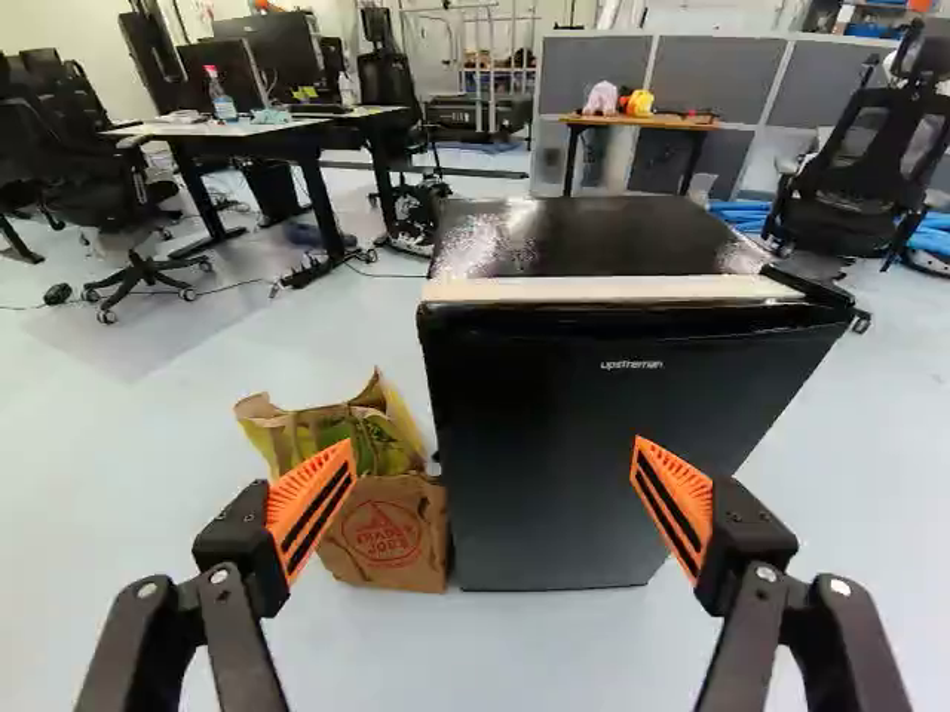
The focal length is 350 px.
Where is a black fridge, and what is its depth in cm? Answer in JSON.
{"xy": [549, 447], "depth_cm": 48.0}
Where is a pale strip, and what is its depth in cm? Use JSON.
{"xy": [616, 289], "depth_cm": 38.9}
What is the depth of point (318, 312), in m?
1.840
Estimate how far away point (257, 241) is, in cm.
262.0
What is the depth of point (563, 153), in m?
2.926
